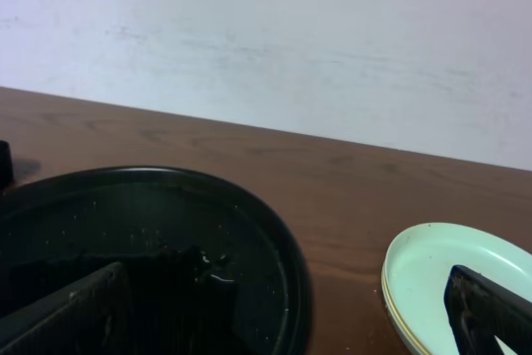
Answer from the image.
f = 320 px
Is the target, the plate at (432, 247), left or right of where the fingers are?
Right

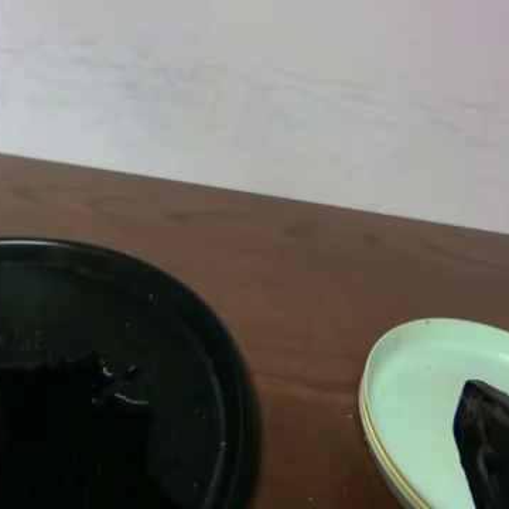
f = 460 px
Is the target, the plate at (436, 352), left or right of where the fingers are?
Right

